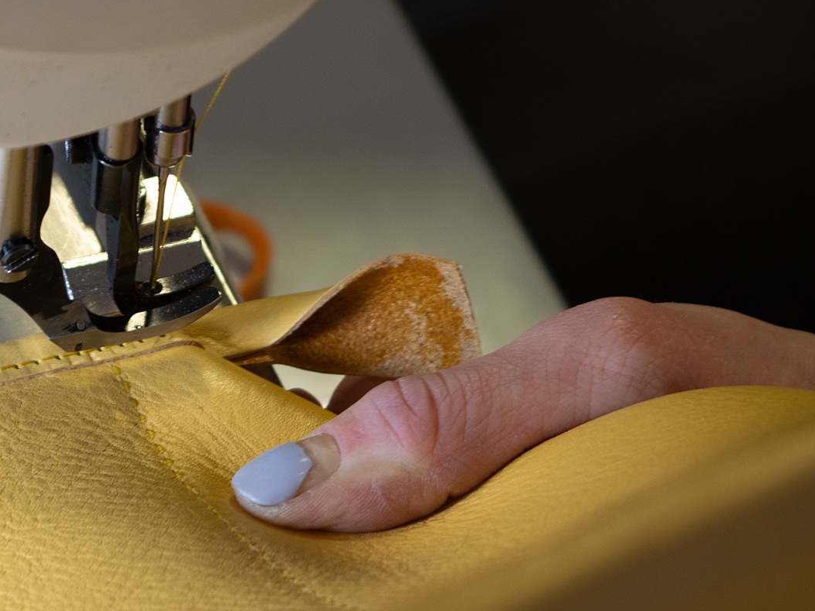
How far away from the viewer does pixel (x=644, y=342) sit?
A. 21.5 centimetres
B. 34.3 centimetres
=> B
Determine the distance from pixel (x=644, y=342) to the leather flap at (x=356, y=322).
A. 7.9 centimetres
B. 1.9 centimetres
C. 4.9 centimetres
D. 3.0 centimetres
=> C
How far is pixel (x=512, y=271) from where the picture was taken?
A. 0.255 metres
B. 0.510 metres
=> B
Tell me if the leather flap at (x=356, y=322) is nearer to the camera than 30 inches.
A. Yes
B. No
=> A
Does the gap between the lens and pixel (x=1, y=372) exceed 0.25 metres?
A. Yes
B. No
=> A
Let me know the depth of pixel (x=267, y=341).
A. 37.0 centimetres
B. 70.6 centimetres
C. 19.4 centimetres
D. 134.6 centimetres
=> A
